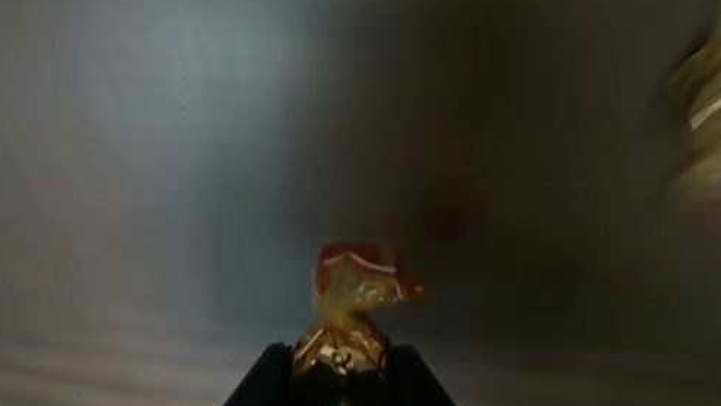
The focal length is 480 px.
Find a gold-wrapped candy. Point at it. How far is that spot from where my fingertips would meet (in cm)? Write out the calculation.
Where the fingertips would meet: pixel (352, 347), depth ≈ 9.9 cm
Gold-wrapped candy: pixel (339, 362), depth ≈ 8.3 cm
Forward = object depth − fingertip depth = 8.3 − 9.9 = -1.6 cm
Right of the fingertips ≈ -0.2 cm
Down from the fingertips ≈ -0.2 cm
Straight-line distance = √(forward² + right² + down²) = √((-1.6)² + (-0.2)² + (-0.2)²) = 1.6 cm
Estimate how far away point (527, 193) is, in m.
0.12
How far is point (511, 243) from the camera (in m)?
0.12
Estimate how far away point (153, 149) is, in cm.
11.5
